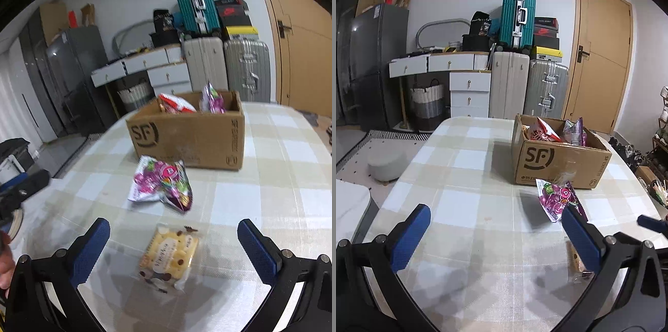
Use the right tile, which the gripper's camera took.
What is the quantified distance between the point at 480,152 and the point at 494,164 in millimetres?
59

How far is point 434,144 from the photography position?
0.430 metres

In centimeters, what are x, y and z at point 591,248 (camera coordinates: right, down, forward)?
(4.7, 4.4, 6.4)

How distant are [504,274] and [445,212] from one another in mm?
149

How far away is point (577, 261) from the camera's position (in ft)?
0.663

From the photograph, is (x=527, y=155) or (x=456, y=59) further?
(x=456, y=59)

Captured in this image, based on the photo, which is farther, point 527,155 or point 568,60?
point 568,60

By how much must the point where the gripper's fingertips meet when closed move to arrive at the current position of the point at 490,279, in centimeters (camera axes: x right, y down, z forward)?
(-1.0, 13.2, 4.8)

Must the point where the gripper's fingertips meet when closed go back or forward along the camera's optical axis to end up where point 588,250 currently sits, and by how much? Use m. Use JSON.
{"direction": "back", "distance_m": 0.065}

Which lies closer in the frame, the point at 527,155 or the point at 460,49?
the point at 527,155

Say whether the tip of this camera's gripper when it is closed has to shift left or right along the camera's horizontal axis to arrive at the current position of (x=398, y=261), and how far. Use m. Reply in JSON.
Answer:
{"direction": "left", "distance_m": 0.046}

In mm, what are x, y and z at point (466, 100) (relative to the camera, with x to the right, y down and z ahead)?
(-306, -582, 1281)

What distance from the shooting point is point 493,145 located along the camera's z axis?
0.458 metres

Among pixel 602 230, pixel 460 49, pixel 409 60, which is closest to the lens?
pixel 602 230

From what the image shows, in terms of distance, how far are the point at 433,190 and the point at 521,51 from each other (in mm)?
1341

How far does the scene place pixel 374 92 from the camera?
110.9 cm

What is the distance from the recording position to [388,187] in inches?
31.82

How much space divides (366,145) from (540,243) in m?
1.751

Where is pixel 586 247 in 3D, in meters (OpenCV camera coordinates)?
(0.047, 0.046, 0.070)

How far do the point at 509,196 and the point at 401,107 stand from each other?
1840 mm

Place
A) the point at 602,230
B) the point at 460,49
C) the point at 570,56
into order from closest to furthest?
the point at 602,230 < the point at 460,49 < the point at 570,56

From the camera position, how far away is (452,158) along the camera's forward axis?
386 millimetres

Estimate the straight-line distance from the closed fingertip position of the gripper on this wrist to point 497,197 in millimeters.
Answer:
178

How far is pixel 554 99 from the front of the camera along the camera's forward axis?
1.246m

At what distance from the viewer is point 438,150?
407 millimetres

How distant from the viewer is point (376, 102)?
3.878 feet

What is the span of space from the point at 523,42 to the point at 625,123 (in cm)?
195.4
